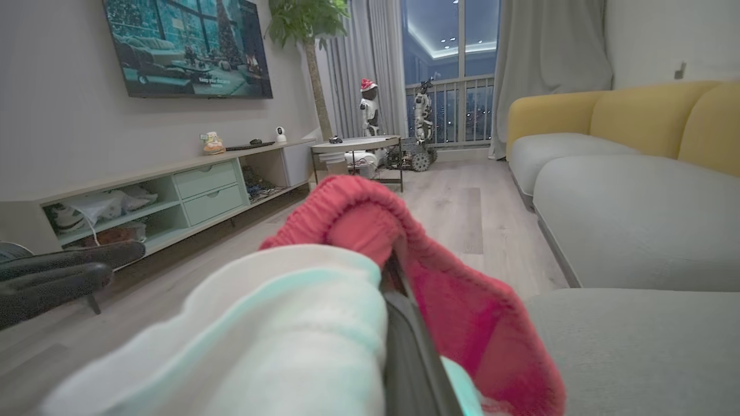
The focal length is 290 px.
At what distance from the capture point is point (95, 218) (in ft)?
4.08

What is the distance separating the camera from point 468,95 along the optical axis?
3.68 metres

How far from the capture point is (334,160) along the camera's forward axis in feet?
8.27

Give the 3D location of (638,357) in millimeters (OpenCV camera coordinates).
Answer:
(306, 169, 316)

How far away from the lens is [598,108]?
2206 millimetres

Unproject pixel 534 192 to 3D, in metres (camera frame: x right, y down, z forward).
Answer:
(0.901, -0.086, 1.560)

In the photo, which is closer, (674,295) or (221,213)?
(674,295)

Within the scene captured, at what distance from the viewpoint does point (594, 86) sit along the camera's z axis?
8.876 ft

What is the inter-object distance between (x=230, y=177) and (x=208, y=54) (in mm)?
943

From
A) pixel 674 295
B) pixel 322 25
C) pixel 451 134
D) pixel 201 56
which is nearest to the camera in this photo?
pixel 674 295

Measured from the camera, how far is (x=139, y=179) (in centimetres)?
134.9

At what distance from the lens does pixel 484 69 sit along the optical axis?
140.57 inches

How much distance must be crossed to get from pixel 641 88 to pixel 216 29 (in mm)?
2833

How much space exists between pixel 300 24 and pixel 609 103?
8.861 ft

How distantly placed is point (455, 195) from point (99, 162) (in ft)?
7.23

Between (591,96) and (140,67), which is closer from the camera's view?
(140,67)

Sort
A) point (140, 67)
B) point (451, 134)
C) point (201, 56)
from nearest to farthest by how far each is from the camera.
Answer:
point (140, 67)
point (201, 56)
point (451, 134)

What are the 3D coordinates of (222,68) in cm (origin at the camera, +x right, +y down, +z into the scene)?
(-107.2, -102.9, 208.7)

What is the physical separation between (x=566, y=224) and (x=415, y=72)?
336.0 centimetres

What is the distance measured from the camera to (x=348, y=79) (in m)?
3.65

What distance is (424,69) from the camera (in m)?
3.78

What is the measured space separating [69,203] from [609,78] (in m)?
4.00

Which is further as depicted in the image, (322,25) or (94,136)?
(322,25)
